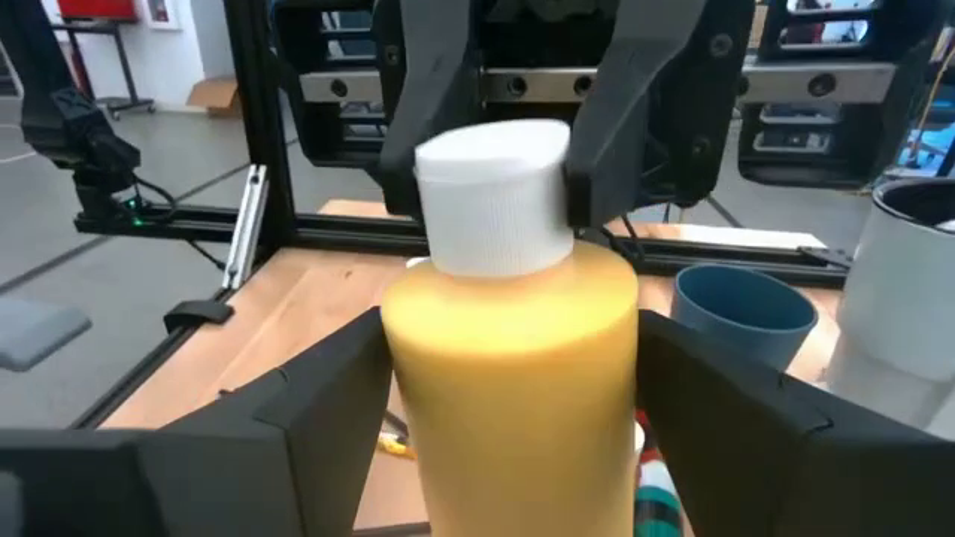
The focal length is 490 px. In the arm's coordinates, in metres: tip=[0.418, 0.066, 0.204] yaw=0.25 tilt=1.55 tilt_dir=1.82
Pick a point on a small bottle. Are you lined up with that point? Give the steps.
Small bottle: pixel (509, 313)
Where the gripper would land if lowered straight down: (520, 353)
Offset right in the image ≈ -0.005 m
Offset up in the image ≈ -0.021 m (as if seen from straight overhead; perspective puts the point's pixel above the landing spot)
Image right, in the arm's axes = (cos(yaw), sin(yaw)) = (cos(0.25), sin(0.25)) = (0.969, 0.247)
Image up, in the arm's axes = (-sin(yaw), cos(yaw)) = (-0.247, 0.969)
Move = offset right * image right + offset up * image up = -0.005 * (0.969, 0.247) + (-0.021) * (-0.247, 0.969) = (0.000, -0.022) m
New position = tip + move = (0.418, 0.066) + (0.000, -0.022) = (0.418, 0.044) m
Distance to move = sqrt(0.000^2 + (-0.022)^2) = 0.022 m
Lined up (within 0.02 m)? 0.022 >= 0.02, so no
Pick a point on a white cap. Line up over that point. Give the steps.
White cap: pixel (485, 164)
Where the gripper would land if lowered straight down: (520, 353)
Offset right in the image ≈ -0.011 m
Offset up in the image ≈ -0.020 m (as if seen from straight overhead; perspective puts the point's pixel above the landing spot)
Image right, in the arm's axes = (cos(yaw), sin(yaw)) = (cos(0.25), sin(0.25)) = (0.969, 0.247)
Image up, in the arm's axes = (-sin(yaw), cos(yaw)) = (-0.247, 0.969)
Move = offset right * image right + offset up * image up = -0.011 * (0.969, 0.247) + (-0.020) * (-0.247, 0.969) = (-0.006, -0.022) m
New position = tip + move = (0.418, 0.066) + (-0.006, -0.022) = (0.412, 0.044) m
Distance to move = sqrt((-0.006)^2 + (-0.022)^2) = 0.023 m
Lined up before moving (within 0.02 m)? 0.023 >= 0.02, so no
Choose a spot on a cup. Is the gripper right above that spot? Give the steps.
Cup: pixel (734, 303)
Where the gripper would land if lowered straight down: (520, 353)
Offset right in the image ≈ 0.182 m
Offset up in the image ≈ 0.218 m
Image right, in the arm's axes = (cos(yaw), sin(yaw)) = (cos(0.25), sin(0.25)) = (0.969, 0.247)
Image up, in the arm's axes = (-sin(yaw), cos(yaw)) = (-0.247, 0.969)
Move = offset right * image right + offset up * image up = 0.182 * (0.969, 0.247) + 0.218 * (-0.247, 0.969) = (0.123, 0.256) m
New position = tip + move = (0.418, 0.066) + (0.123, 0.256) = (0.541, 0.322) m
Distance to move = sqrt(0.123^2 + 0.256^2) = 0.284 m
Lined up (within 0.02 m)? 0.284 >= 0.02, so no
